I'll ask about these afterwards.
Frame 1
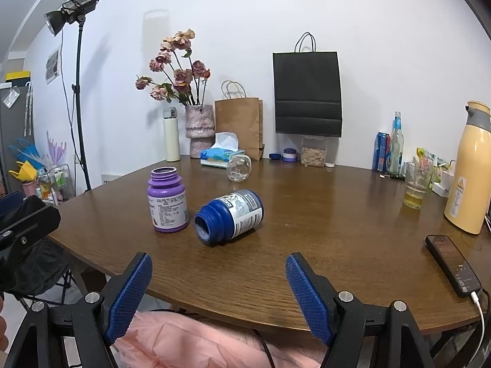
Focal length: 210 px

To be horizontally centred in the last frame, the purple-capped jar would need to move right.
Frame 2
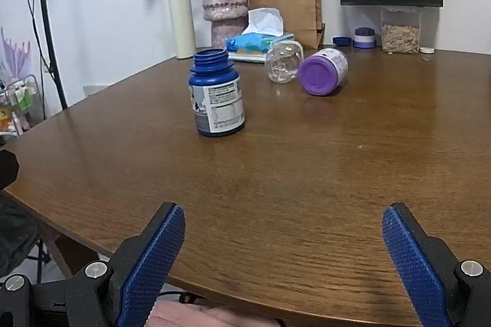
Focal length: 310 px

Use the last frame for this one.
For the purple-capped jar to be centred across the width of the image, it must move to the left.
